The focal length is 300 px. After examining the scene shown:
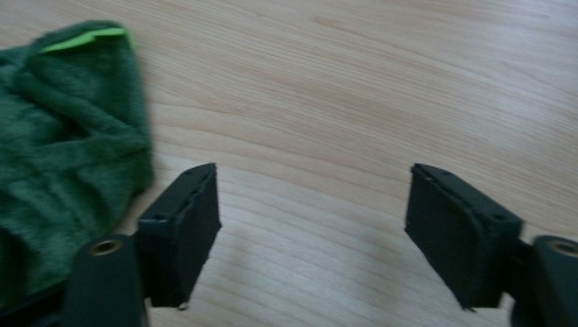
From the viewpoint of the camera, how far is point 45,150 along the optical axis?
0.12 metres

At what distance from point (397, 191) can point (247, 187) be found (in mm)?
66

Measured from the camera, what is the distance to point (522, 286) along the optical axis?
62 mm

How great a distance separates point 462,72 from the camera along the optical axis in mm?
166

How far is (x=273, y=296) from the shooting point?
0.354ft

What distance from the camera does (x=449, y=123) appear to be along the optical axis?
14.8cm

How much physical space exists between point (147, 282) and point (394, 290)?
0.278 feet

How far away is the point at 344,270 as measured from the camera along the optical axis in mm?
112

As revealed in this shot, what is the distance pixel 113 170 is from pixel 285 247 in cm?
7.8

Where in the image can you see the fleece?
[68, 136]

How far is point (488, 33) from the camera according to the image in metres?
0.18

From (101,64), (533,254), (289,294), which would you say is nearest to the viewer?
(533,254)

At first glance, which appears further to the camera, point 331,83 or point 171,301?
point 331,83

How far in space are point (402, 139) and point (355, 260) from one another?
0.211ft

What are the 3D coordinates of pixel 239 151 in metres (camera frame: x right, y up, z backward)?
(-0.023, 0.005, -0.140)

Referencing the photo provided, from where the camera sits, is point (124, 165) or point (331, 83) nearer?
point (124, 165)

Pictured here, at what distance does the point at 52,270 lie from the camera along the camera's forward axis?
91 millimetres

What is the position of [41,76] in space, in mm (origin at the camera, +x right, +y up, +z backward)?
(-119, 42, -142)
